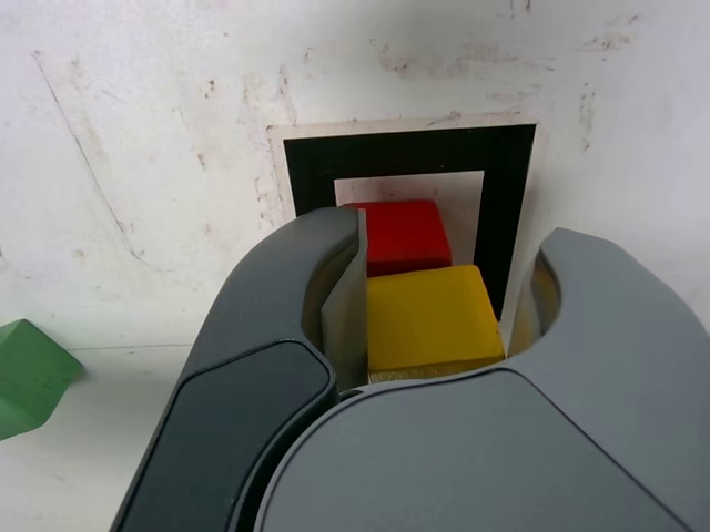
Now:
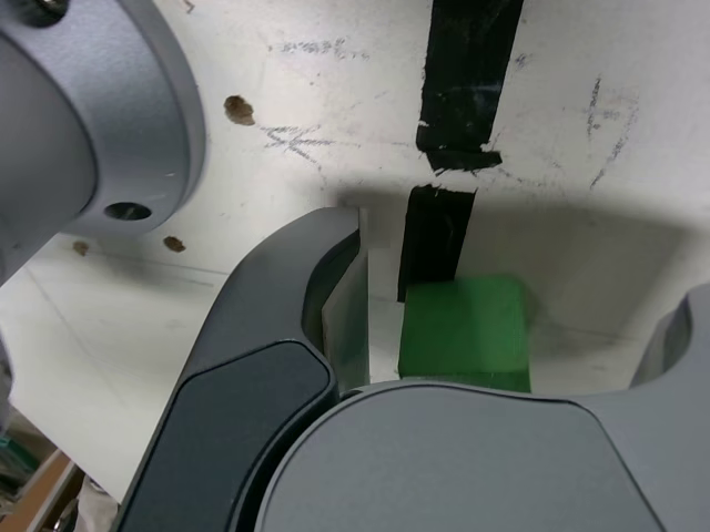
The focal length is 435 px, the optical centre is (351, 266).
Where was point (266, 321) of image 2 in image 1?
on the gripper
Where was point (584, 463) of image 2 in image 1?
on the gripper
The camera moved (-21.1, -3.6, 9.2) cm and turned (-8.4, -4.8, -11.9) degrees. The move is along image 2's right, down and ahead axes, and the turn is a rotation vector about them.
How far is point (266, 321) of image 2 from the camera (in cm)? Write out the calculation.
Same point in image 1: it moves with the camera, so can't triangulate
Estimated depth ≈ 7.9 cm
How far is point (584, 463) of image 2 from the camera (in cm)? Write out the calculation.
Same point in image 1: it moves with the camera, so can't triangulate
Estimated depth ≈ 5.1 cm
